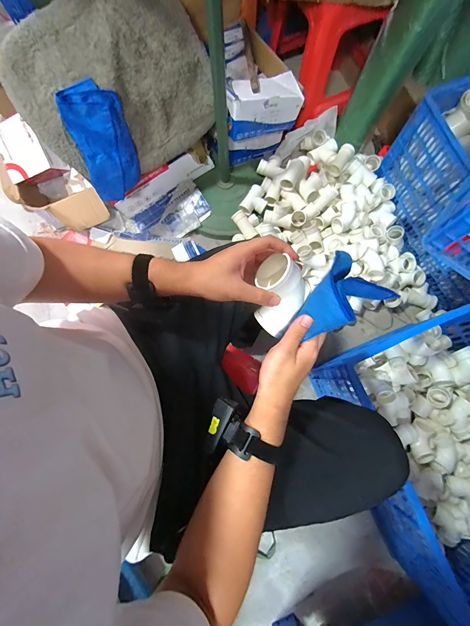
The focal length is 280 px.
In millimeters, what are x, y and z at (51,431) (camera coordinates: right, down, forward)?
(-151, 98, 233)

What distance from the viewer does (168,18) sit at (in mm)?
767

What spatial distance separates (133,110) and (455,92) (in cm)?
93.4

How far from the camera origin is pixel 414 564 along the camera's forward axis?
76.9 centimetres

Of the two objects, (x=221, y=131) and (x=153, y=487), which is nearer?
(x=153, y=487)

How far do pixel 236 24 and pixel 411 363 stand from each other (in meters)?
1.30

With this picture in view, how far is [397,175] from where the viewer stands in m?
0.99

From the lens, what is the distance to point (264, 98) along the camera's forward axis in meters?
0.90

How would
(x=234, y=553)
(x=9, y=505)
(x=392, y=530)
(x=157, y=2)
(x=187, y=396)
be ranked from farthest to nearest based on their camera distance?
1. (x=392, y=530)
2. (x=157, y=2)
3. (x=187, y=396)
4. (x=234, y=553)
5. (x=9, y=505)

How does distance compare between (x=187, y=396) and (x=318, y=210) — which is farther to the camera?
(x=318, y=210)

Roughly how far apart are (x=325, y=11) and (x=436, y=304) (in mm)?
961

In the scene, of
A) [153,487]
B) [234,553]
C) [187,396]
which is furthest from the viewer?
[187,396]

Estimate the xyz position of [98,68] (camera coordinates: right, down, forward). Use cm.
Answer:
(-36.0, -64.3, 74.6)

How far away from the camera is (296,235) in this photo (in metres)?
1.07

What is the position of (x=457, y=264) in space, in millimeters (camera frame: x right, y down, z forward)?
(525, -115, 668)

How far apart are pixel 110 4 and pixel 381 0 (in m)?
0.72

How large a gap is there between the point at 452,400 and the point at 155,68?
4.239 feet

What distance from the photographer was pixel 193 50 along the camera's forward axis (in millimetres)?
835

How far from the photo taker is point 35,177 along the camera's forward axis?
1.05 metres

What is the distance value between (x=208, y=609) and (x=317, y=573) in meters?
0.87

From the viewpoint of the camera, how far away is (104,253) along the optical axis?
0.37 meters

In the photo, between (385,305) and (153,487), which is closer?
(153,487)

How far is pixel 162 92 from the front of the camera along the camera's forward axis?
83.0 cm
